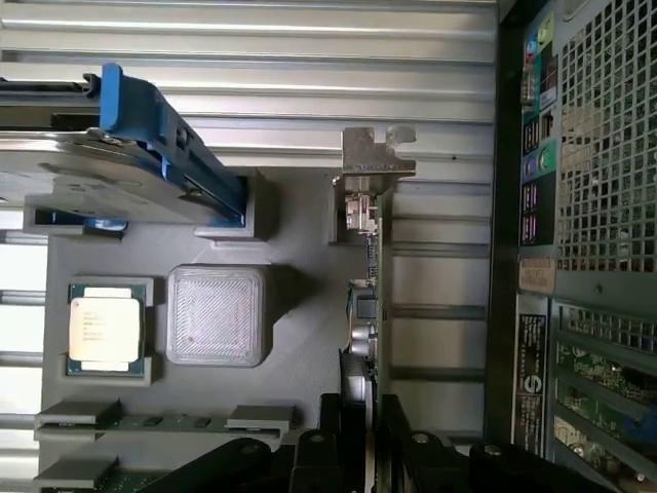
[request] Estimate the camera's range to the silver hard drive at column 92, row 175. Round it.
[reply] 13 cm
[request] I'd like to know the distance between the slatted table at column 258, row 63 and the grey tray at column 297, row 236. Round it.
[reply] 12 cm
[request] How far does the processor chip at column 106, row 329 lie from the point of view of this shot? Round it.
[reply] 24 cm
